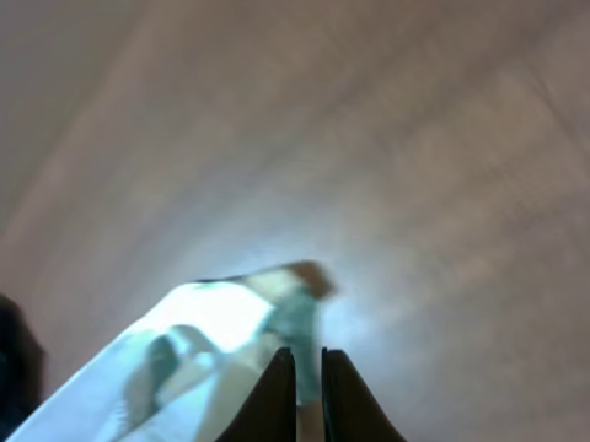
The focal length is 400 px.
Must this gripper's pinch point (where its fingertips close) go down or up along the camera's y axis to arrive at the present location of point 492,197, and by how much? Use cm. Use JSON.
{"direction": "up", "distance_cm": 4.9}

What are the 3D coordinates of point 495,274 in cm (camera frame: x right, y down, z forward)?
(12.2, 3.3, 23.5)

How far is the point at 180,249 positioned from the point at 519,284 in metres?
0.30

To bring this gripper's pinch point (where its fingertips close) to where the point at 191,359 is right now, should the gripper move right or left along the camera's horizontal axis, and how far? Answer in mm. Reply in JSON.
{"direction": "left", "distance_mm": 97}

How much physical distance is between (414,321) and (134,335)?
294 millimetres

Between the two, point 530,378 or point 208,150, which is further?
point 208,150

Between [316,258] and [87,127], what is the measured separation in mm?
346

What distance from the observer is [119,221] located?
451mm

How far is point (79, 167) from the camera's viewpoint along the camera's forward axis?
496mm

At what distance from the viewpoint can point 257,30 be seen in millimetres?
337

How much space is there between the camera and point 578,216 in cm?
21.1

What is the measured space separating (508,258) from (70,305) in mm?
503

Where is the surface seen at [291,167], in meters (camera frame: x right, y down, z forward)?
(-0.002, -0.043, 0.320)

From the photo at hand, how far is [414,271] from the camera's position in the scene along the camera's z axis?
0.26 m

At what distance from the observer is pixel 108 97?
45.9cm

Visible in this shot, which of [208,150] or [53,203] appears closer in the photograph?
[208,150]

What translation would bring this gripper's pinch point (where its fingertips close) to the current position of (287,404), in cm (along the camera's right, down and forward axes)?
(-0.6, -0.3, -2.6)

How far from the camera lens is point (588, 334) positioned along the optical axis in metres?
0.21

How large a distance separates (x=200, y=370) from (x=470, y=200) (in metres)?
0.26

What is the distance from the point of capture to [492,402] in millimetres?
238

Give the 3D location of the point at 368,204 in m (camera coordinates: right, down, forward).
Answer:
(0.053, -0.012, 0.283)

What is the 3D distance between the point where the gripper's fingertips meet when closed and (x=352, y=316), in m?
0.20

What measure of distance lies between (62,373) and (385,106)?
523 millimetres

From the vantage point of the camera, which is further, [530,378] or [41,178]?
[41,178]

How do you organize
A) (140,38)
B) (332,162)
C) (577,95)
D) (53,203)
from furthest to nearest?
(53,203) > (140,38) > (332,162) > (577,95)

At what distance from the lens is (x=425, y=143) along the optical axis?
25.9 cm

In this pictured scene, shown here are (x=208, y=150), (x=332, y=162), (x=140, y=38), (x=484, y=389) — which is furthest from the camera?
(x=140, y=38)
